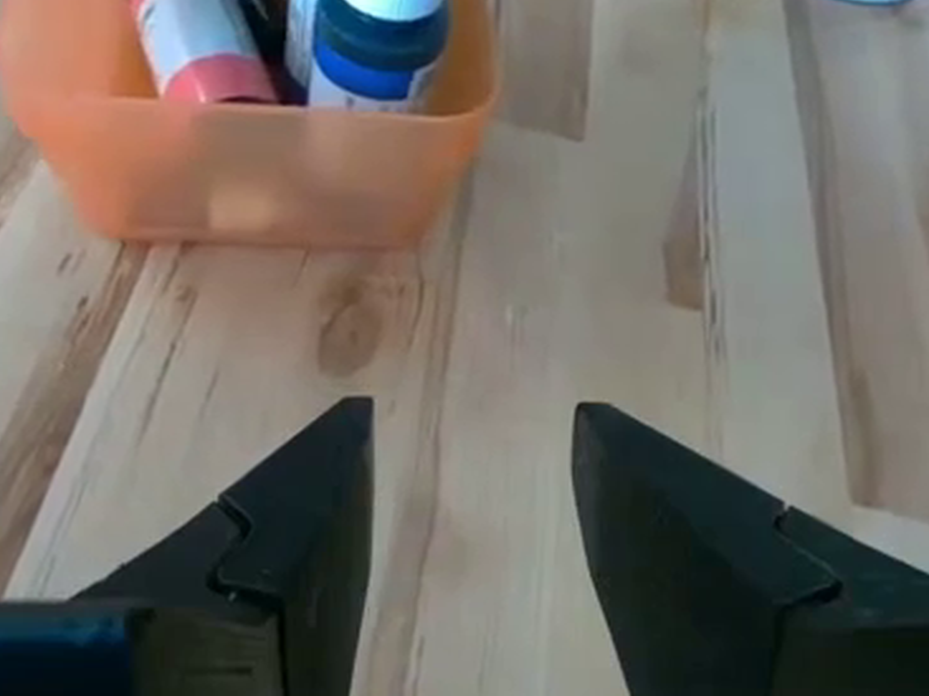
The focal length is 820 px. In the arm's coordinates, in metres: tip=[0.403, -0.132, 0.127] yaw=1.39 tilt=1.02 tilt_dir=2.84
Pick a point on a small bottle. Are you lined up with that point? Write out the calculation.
Small bottle: pixel (208, 67)
Spot straight below the gripper: (365, 664)
Offset right in the image ≈ -0.058 m
Offset up in the image ≈ 0.140 m
Image right, in the arm's axes = (cos(yaw), sin(yaw)) = (cos(1.39), sin(1.39)) = (0.180, 0.984)
Image up, in the arm's axes = (-sin(yaw), cos(yaw)) = (-0.984, 0.180)
Move = offset right · image right + offset up · image up = -0.058 · (0.180, 0.984) + 0.140 · (-0.984, 0.180) = (-0.148, -0.032) m
Target = tip + move = (0.403, -0.132) + (-0.148, -0.032) = (0.255, -0.164) m
Length of the move = √((-0.148)² + (-0.032)²) = 0.151 m
Lined up (within 0.02 m)? 0.151 ≥ 0.02, so no
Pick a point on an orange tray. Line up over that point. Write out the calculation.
Orange tray: pixel (180, 170)
Spot straight below the gripper: (365, 664)
Offset right in the image ≈ -0.060 m
Offset up in the image ≈ 0.107 m
Image right, in the arm's axes = (cos(yaw), sin(yaw)) = (cos(1.39), sin(1.39)) = (0.180, 0.984)
Image up, in the arm's axes = (-sin(yaw), cos(yaw)) = (-0.984, 0.180)
Move = offset right · image right + offset up · image up = -0.060 · (0.180, 0.984) + 0.107 · (-0.984, 0.180) = (-0.116, -0.040) m
Target = tip + move = (0.403, -0.132) + (-0.116, -0.040) = (0.287, -0.172) m
Length of the move = √((-0.116)² + (-0.040)²) = 0.123 m
Already lined up (within 0.02 m)? 0.123 ≥ 0.02, so no
